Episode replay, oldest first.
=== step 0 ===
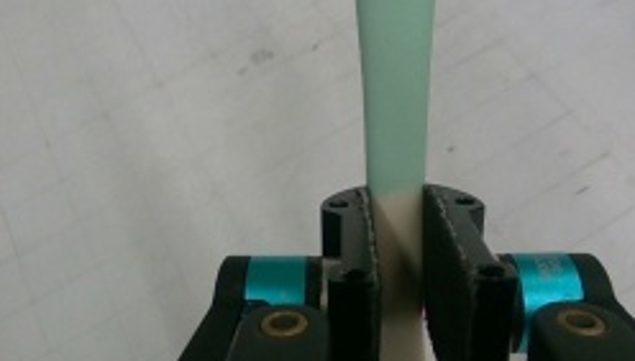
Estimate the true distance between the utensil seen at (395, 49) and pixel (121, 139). 15.2 cm
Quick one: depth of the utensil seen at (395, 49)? 8.8 cm
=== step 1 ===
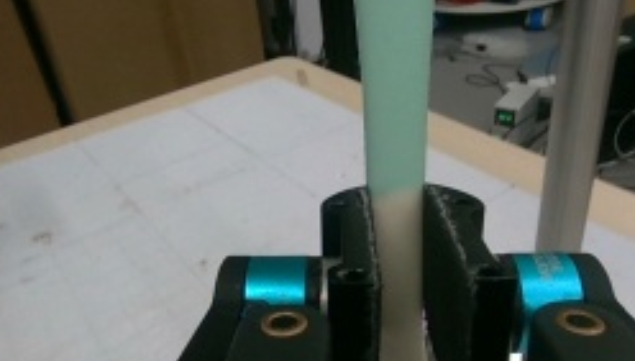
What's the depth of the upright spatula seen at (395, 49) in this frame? 8.8 cm
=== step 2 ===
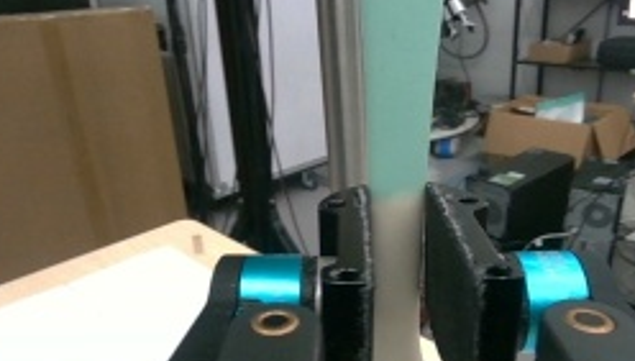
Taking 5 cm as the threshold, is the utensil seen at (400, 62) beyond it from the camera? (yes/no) Yes
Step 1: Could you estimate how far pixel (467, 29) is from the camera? 283.7 cm
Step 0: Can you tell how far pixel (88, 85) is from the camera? 22.8 cm
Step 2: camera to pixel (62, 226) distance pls 190.2 cm
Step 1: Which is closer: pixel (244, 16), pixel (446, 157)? Pixel (446, 157)
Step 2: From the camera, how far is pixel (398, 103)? 9.6 cm
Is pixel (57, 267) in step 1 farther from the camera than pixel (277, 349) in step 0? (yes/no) Yes
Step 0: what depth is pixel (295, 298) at 7.8 cm
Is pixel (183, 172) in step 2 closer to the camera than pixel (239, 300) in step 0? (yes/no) No
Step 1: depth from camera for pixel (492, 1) 272.0 cm
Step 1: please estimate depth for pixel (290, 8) 152.3 cm
